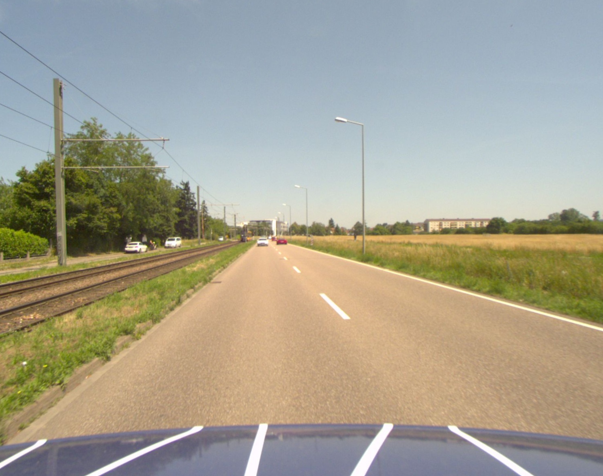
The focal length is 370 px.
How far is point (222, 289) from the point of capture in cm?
1174

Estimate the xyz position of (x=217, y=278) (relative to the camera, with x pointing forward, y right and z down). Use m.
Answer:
(14.93, -3.50, 1.67)

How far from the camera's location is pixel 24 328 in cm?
773

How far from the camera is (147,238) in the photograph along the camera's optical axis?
5753 cm

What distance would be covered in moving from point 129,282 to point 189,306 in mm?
8328

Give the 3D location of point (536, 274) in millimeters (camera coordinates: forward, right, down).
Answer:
(10906, 6380, 996)

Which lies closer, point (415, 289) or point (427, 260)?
point (415, 289)

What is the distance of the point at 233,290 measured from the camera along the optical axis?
37.6 ft

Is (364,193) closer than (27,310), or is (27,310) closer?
(27,310)

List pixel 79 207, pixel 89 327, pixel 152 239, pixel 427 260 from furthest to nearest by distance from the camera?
pixel 152 239 → pixel 79 207 → pixel 427 260 → pixel 89 327

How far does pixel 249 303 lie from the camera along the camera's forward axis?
361 inches

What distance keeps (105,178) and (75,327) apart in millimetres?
41549

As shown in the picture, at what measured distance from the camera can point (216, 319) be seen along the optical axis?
24.6 ft

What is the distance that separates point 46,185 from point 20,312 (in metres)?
29.5

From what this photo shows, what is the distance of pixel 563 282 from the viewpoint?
9700mm

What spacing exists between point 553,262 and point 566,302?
4.30 meters

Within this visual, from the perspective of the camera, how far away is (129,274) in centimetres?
1826

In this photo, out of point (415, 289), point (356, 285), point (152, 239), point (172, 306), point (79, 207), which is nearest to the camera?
point (172, 306)

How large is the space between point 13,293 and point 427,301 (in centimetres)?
1402

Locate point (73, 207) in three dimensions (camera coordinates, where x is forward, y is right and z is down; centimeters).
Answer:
(3210, -2112, -278)

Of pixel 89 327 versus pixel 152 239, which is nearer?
pixel 89 327

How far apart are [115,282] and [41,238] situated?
23.1 metres

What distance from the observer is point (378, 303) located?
9.10 m
